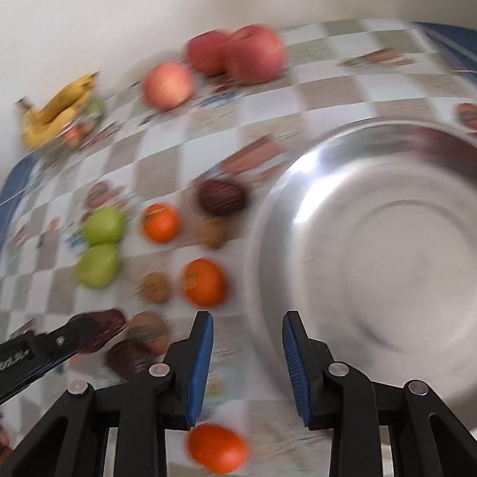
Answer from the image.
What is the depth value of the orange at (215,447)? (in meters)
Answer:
about 0.126 m
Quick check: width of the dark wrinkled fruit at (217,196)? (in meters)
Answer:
about 0.039 m
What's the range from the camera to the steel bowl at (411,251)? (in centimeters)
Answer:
about 16.2 cm
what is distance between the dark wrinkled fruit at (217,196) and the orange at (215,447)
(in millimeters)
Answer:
about 172 mm
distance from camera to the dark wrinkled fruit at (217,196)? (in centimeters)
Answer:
about 20.2 cm
